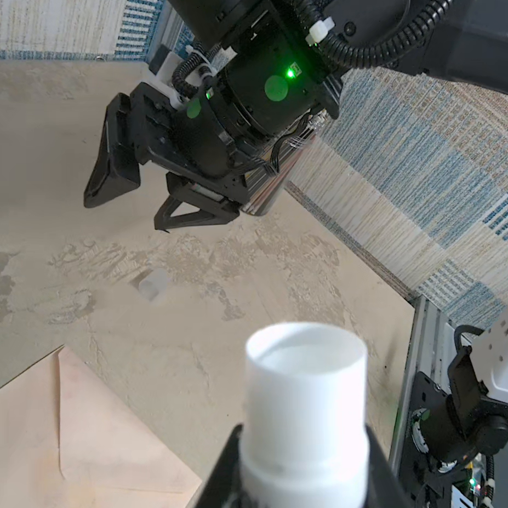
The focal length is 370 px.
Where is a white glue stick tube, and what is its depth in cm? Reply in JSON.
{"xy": [304, 439], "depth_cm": 6.2}
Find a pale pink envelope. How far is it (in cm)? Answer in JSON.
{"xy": [63, 501], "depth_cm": 25.7}
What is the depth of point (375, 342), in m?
0.571
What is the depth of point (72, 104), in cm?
53.4
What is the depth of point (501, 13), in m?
0.205
